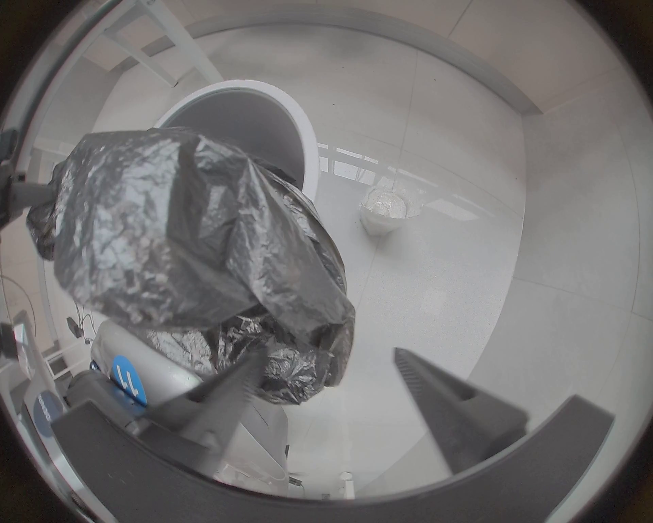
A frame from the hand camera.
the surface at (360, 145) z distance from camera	0.355 m
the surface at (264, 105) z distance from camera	0.139 m
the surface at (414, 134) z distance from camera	0.348 m
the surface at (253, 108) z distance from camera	0.149 m
